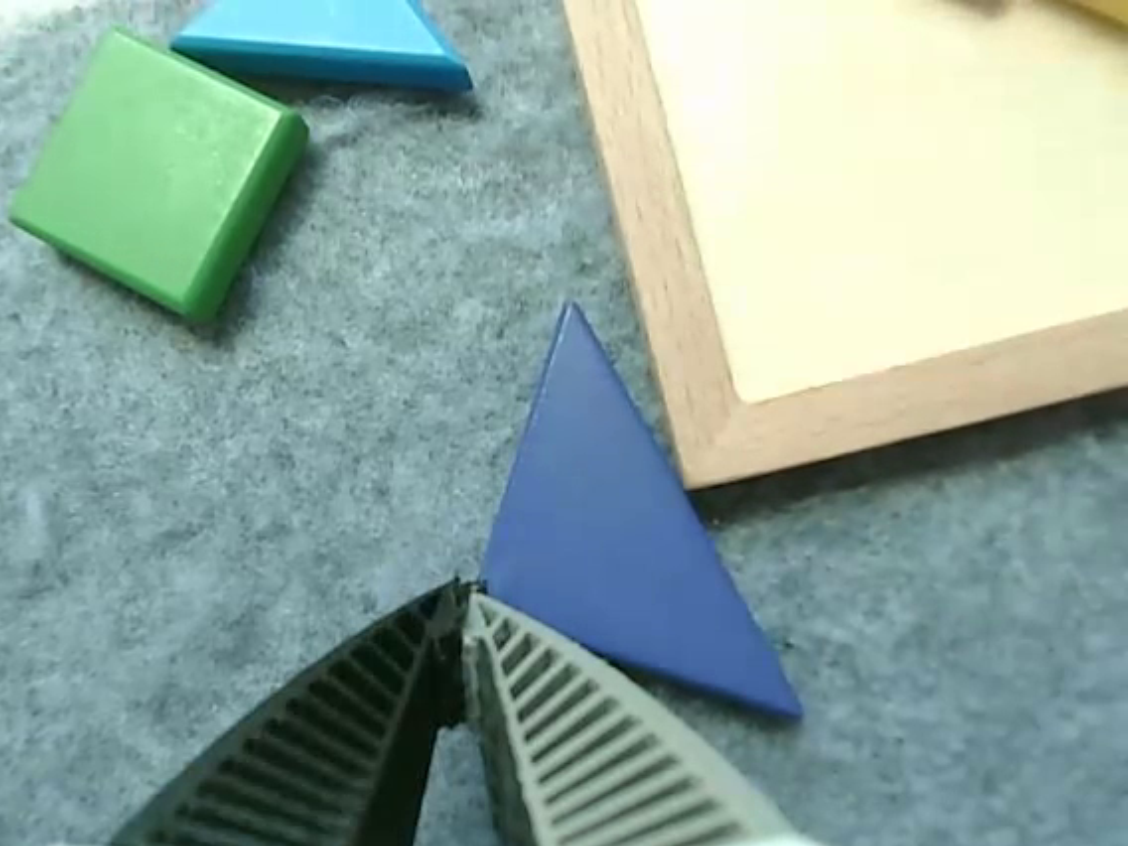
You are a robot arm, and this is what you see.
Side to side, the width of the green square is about 3 centimeters.
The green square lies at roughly 14 centimeters from the camera.
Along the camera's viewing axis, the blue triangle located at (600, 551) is 12 centimeters out.
